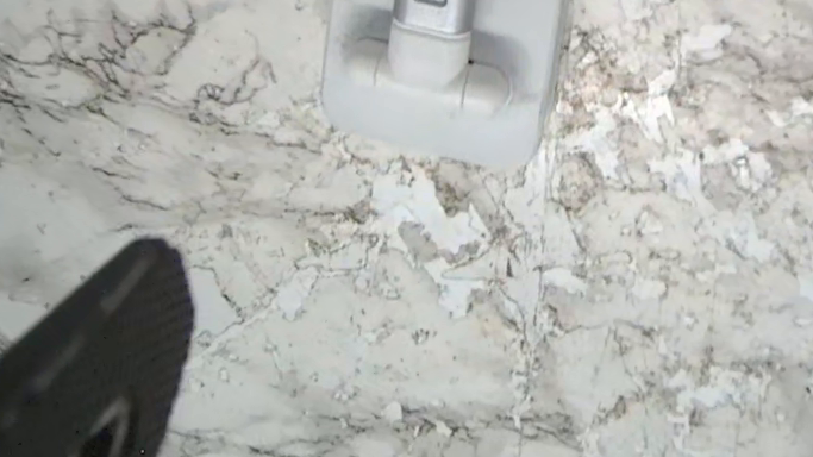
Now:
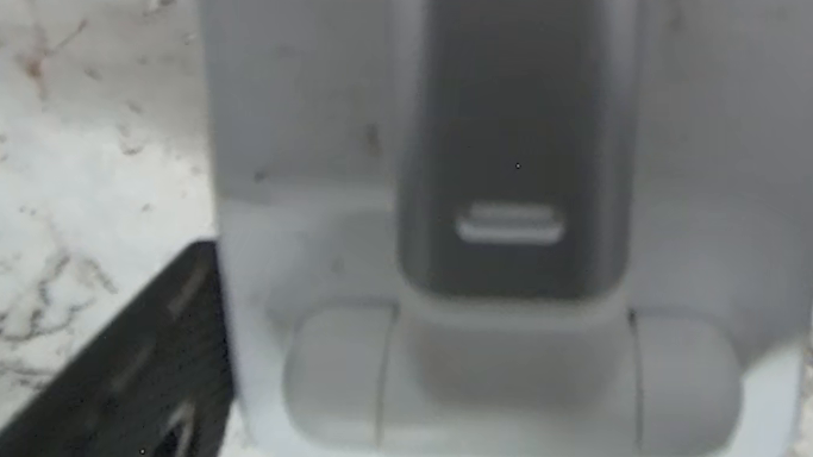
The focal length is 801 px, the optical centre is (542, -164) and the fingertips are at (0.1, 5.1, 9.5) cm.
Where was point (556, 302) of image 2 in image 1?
[438, 27]
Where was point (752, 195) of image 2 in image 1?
[527, 29]
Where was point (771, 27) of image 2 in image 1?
out of view
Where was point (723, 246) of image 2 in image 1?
[513, 48]
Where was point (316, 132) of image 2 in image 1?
out of view
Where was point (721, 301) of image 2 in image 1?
[507, 68]
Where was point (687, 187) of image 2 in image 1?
[502, 19]
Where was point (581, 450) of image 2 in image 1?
[449, 109]
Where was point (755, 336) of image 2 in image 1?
[520, 89]
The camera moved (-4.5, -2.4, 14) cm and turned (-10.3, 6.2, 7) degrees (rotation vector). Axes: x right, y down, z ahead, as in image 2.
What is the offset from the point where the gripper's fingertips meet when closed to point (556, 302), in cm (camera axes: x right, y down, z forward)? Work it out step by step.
In image 1: (438, 27)
Lens distortion: small
Corrected for the turn = (438, 27) rotated by (10.3, -6.2, -7) degrees = (368, -102)
Parallax in y = -102 - 302 = -404 px
Pixels from centre = -102 - (-164) = 62 px
Depth = (focal length * move down - pixels from centre * move ahead) / parallax = (801 * (-2.4) - 62 * 14) / (-404) = (-1922.4 - 868) / (-404) = -2790.4 / (-404) = 6.9 cm
Right of the camera ~ 0.1 cm
Down from the camera ~ 3.8 cm
Offset = (right, down, depth) - fingertips = (0.1, 3.8, 6.9) - (0.1, 5.1, 9.5) = (0.0, -1.3, -2.6) cm
Is that point where the fingertips would close? no
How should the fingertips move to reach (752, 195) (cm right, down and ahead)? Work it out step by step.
In image 1: (527, 29)
Lens distortion: small
Corrected for the turn = (527, 29) rotated by (10.3, -6.2, -7) degrees = (456, -112)
Parallax in y = -112 - 195 = -307 px
Pixels from centre = -112 - (-164) = 52 px
Depth = (focal length * move down - pixels from centre * move ahead) / parallax = (801 * (-2.4) - 52 * 14) / (-307) = (-1922.4 - 728) / (-307) = -2650.4 / (-307) = 8.6 cm
Right of the camera ~ 2.3 cm
Down from the camera ~ 3.6 cm
Offset = (right, down, depth) - fingertips = (2.3, 3.6, 8.6) - (0.1, 5.1, 9.5) = (2.2, -1.5, -0.9) cm
Is that point where the fingertips would close? maybe
